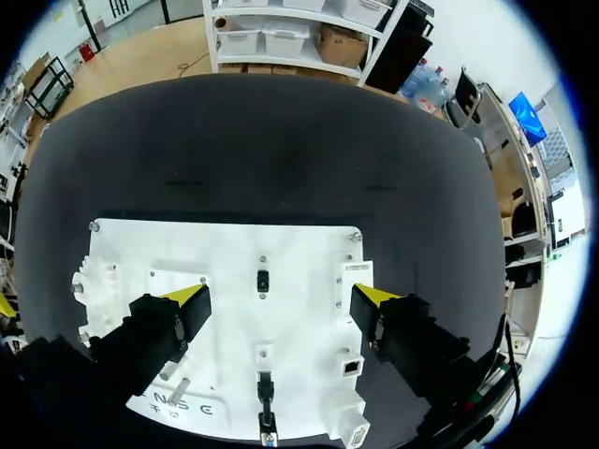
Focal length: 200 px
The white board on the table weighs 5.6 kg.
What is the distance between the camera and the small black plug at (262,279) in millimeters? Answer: Maybe 145 mm.
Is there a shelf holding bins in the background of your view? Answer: Yes, at the top.
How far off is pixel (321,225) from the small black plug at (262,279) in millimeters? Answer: About 75 mm.
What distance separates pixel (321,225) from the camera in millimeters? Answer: It's about 184 mm away.
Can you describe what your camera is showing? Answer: A white board with connectors and small fixtures lies on a dark table between two black grippers with yellow tips, with shelves and a cluttered work area behind.
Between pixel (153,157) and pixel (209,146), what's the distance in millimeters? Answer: 68 mm or so.
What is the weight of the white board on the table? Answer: 5.6 kg
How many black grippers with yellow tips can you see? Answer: I can see two black grippers with yellow tips.
